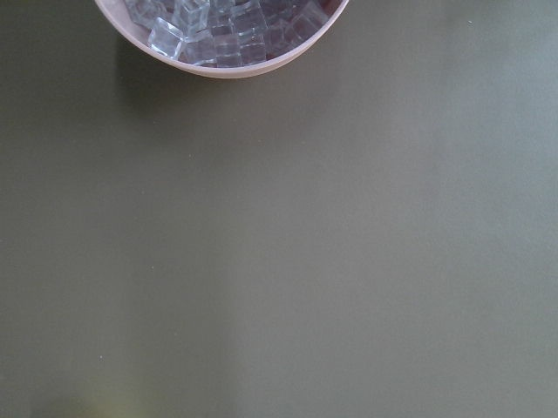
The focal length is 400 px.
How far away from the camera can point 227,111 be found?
0.366 m

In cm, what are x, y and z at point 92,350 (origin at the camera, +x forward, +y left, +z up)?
(36.8, 17.1, -13.1)

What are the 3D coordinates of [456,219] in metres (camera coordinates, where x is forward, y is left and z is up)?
(0.371, -0.162, -0.010)

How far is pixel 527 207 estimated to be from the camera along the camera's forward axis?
1.219 feet

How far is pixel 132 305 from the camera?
0.368m

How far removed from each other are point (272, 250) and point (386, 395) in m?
0.172

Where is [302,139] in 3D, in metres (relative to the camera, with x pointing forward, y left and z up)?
(0.367, -0.020, 0.062)

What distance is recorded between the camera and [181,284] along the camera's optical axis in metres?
0.368

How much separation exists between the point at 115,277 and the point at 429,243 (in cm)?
28.9

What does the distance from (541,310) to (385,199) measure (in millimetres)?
179

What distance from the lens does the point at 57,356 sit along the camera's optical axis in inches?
14.47

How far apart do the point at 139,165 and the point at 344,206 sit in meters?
0.190

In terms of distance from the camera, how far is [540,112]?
0.370 m

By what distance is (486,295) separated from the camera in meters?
0.372

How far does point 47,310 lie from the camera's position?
1.203 feet

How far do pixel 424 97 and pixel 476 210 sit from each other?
0.114 m

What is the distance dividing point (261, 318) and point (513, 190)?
0.260 meters

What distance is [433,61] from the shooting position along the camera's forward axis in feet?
1.206
